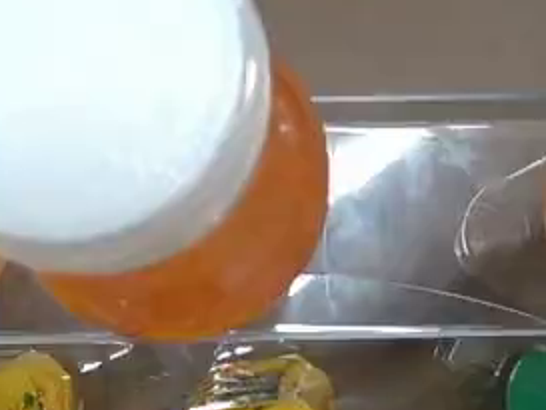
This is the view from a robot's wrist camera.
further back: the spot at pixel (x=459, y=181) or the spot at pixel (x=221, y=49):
spot at pixel (x=459, y=181)
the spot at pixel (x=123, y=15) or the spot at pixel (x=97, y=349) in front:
spot at pixel (x=123, y=15)
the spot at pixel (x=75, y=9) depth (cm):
7
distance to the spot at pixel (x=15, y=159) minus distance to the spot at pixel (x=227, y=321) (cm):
-7
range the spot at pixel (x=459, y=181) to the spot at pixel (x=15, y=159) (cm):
21
